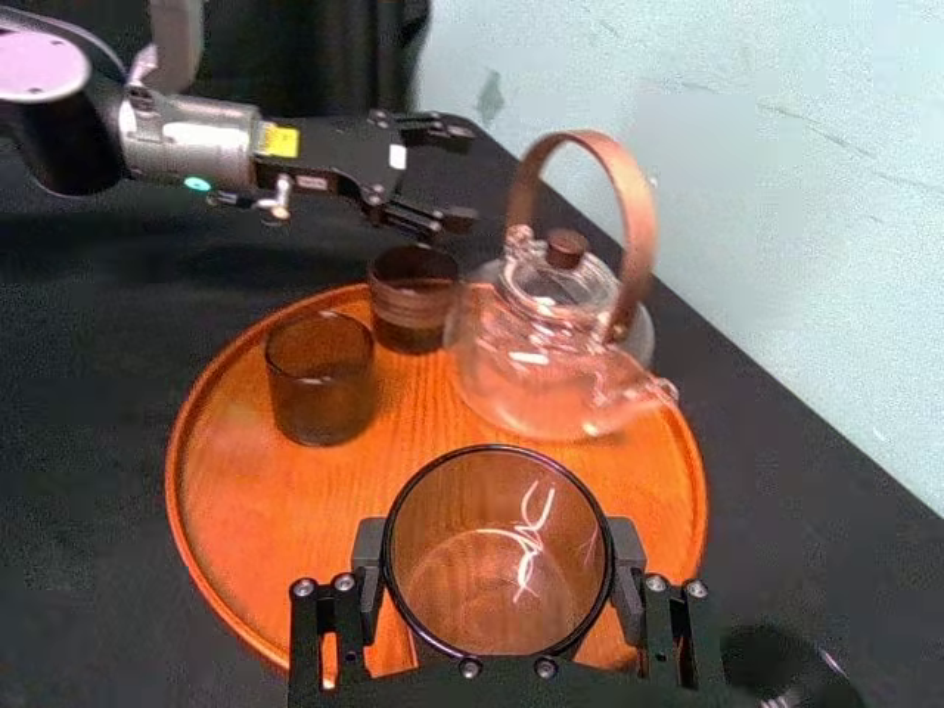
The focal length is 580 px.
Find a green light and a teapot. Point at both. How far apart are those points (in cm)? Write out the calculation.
Green light: at (195, 183), depth ~ 37.8 cm
Teapot: at (549, 332), depth ~ 35.6 cm
Offset in the image plane ~ 24.9 cm
Depth offset = 37.8 - 35.6 = 2.2 cm
Straight-line distance = sqrt(offset in the image plane**2 + depth offset**2) = sqrt(24.9**2 + 2.2**2) = 25.0 cm
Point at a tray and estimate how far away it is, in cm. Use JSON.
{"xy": [267, 509], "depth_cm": 32.9}
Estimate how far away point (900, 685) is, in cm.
29.3
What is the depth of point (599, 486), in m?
0.368
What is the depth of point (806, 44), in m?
0.397
